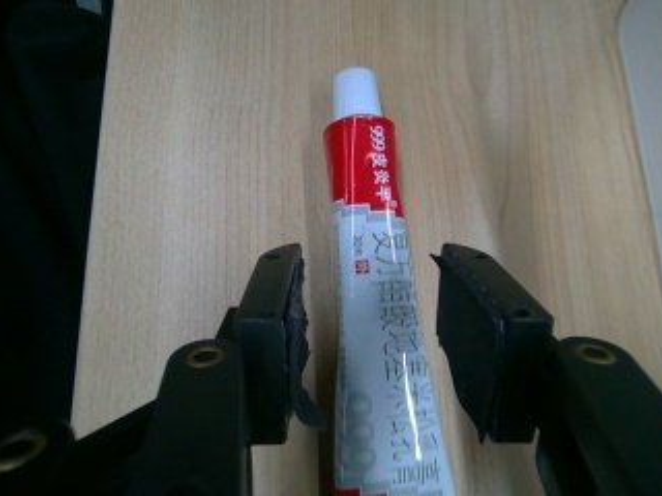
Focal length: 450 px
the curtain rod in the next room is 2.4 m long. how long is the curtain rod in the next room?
the curtain rod is 2.4 m long.
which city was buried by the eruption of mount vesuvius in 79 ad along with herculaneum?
pompeii was buried along with herculaneum.
Find the distance between the tube at (373, 280) and the camera. A rough figure will do.
12 cm
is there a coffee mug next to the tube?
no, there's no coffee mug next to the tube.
At what distance from the camera does pixel (360, 267) appear? A rough figure will do.
12 cm
I want to know how far pixel (638, 153) is from pixel (360, 267). A rough figure will do.
11 cm
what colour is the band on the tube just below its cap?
red
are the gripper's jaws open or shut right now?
open
I want to know how far pixel (623, 358) is from the camera. A rough figure will do.
6 cm
